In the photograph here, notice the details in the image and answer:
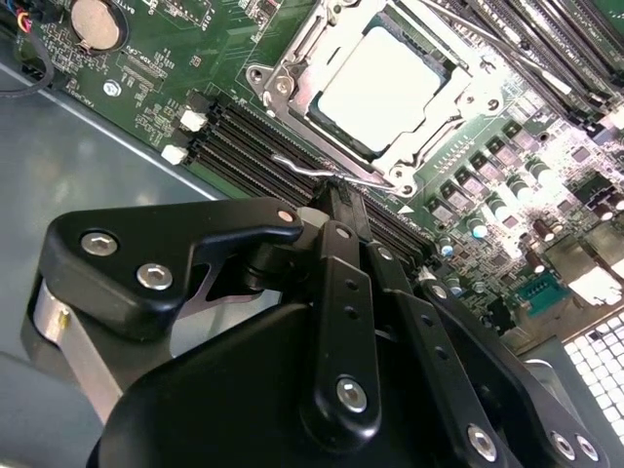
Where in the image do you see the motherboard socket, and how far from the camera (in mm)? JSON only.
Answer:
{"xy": [292, 73], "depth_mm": 171}

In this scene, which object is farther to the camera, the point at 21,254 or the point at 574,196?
the point at 21,254

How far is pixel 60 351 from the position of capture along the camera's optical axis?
80 mm

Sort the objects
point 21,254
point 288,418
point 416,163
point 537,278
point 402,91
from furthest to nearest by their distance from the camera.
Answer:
point 21,254 > point 537,278 > point 416,163 > point 402,91 > point 288,418

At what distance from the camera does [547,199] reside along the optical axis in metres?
0.203

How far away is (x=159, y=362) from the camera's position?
0.234 feet

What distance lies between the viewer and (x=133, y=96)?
0.606 feet

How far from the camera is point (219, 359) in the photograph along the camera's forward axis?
0.224 feet

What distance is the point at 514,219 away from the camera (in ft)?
0.691

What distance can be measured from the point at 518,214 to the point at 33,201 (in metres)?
0.268

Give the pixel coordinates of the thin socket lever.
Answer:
(322,172)

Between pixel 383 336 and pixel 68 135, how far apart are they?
0.173 metres

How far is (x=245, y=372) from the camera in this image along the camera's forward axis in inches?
2.68

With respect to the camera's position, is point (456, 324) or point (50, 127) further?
point (50, 127)

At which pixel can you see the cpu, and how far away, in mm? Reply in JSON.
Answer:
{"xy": [380, 85], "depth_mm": 168}

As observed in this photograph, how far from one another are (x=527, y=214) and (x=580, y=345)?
74mm

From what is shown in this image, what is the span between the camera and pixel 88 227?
7.7 cm

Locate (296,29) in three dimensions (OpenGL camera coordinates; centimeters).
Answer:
(-0.6, 8.7, -16.5)

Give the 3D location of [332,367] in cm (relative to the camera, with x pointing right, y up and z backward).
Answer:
(0.4, -2.4, -6.8)

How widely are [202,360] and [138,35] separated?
161 mm
